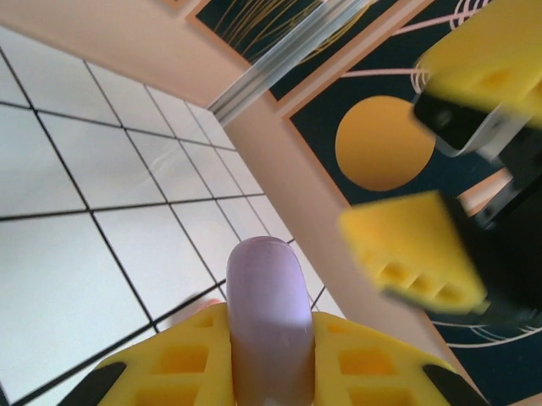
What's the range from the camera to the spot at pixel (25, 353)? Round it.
Approximately 0.17 metres.
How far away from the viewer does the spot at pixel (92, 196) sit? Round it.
Approximately 0.27 metres.
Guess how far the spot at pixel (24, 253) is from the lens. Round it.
Approximately 0.20 metres.
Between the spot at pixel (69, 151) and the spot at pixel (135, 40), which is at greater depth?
The spot at pixel (135, 40).
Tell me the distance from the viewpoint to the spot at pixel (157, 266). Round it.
Approximately 0.29 metres.
